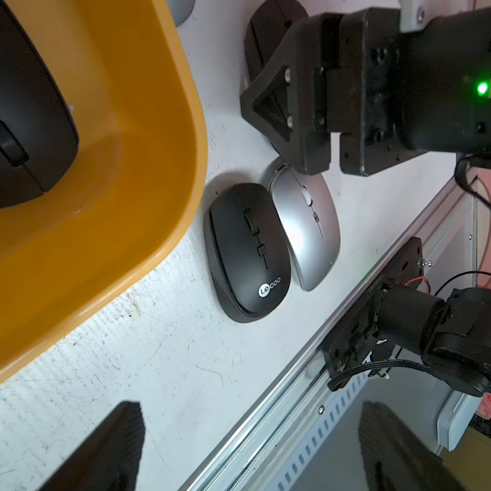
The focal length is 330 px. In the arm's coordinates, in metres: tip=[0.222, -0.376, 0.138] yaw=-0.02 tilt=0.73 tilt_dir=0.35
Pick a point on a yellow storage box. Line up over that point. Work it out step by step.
Yellow storage box: at (104, 273)
Going straight down, the gripper lands at: (112, 291)
Error right in the picture ≈ -0.018 m
Error up in the picture ≈ 0.030 m
Picture right, in the arm's axes = (cos(yaw), sin(yaw)) = (cos(-0.02), sin(-0.02)) = (1.000, -0.020)
Picture up, in the arm's axes = (-sin(yaw), cos(yaw)) = (0.020, 1.000)
Move = error right · picture right + error up · picture up = -0.018 · (1.000, -0.020) + 0.030 · (0.020, 1.000) = (-0.017, 0.030) m
New position = tip + move = (0.222, -0.376) + (-0.017, 0.030) = (0.205, -0.346) m
Distance to move = √((-0.017)² + 0.030²) = 0.034 m
Lined up before the move (within 0.02 m)? 0.034 ≥ 0.02, so no
